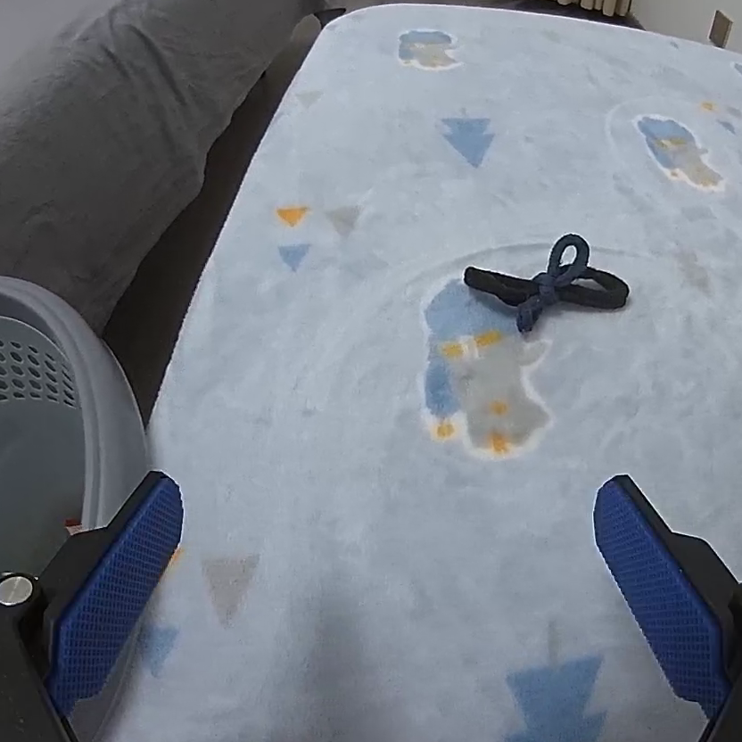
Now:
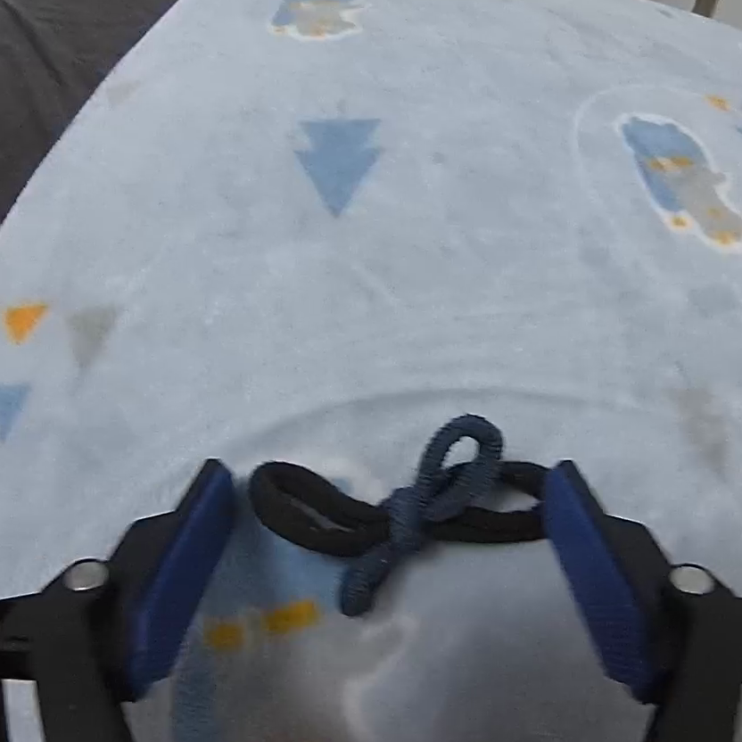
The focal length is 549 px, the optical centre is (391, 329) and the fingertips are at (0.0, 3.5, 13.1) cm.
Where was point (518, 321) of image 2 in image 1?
[584, 217]
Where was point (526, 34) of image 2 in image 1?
[572, 66]
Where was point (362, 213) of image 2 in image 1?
[490, 166]
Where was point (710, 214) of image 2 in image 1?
[695, 170]
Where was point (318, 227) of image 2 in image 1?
[468, 173]
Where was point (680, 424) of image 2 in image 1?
[679, 267]
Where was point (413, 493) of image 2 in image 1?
[547, 273]
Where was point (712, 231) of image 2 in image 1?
[696, 179]
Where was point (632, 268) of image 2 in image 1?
[646, 197]
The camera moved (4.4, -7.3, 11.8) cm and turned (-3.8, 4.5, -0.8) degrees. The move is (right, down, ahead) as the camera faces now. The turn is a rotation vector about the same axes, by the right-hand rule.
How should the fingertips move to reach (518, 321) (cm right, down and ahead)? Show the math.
Match in image 1: (584, 217)
Lens distortion: too large to triangulate
Depth ~ 15.6 cm
Right of the camera = (x - centre x) * depth / focal length = (518 - 391) * 15.6 / 549 = 3.6 cm
Down from the camera = (y - centre y) * depth / focal length = (321 - 329) * 15.6 / 549 = -0.2 cm
From the fingertips = (right, down, depth) - fingertips = (3.6, -0.2, 15.6) - (0.0, 3.5, 13.1) = (3.6, -3.7, 2.5) cm
Would the fingertips close on that exact spot? no
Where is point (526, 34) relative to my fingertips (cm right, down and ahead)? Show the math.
Match in image 1: (572, 66)
Lens distortion: too large to triangulate
Depth ~ 27.2 cm
Right of the camera ~ 7.7 cm
Down from the camera ~ -16.7 cm
From the fingertips = (right, down, depth) - fingertips = (7.7, -16.7, 27.2) - (0.0, 3.5, 13.1) = (7.7, -20.2, 14.1) cm
Would the fingertips close on that exact spot? no
